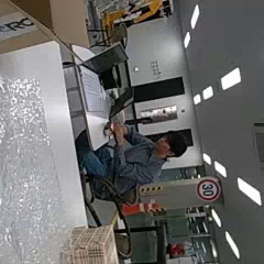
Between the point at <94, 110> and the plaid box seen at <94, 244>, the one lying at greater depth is the point at <94, 110>.
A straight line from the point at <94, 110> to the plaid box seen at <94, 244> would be 92cm long.
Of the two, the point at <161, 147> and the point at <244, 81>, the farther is the point at <244, 81>.
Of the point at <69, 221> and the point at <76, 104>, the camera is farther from the point at <76, 104>.
